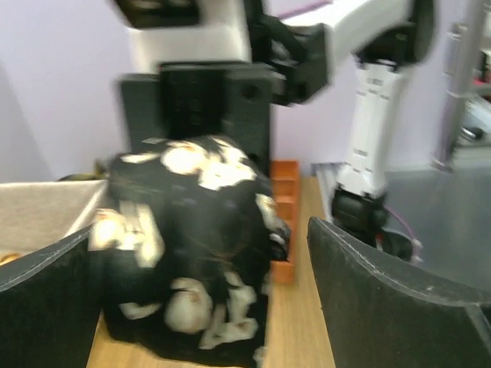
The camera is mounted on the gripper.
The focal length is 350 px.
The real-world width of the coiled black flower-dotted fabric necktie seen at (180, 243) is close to 6.4 centimetres.
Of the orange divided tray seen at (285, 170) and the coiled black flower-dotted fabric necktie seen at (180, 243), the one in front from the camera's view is the coiled black flower-dotted fabric necktie.
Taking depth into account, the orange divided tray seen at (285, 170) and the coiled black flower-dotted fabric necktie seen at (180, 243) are 75.8 centimetres apart.
